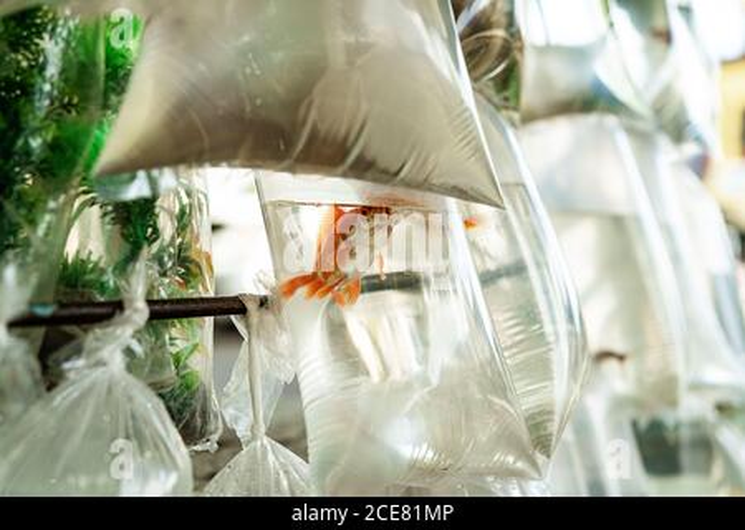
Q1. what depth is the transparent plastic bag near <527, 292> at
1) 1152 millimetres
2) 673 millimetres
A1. 1

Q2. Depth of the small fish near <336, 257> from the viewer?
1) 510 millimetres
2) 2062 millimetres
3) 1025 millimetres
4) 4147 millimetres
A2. 3

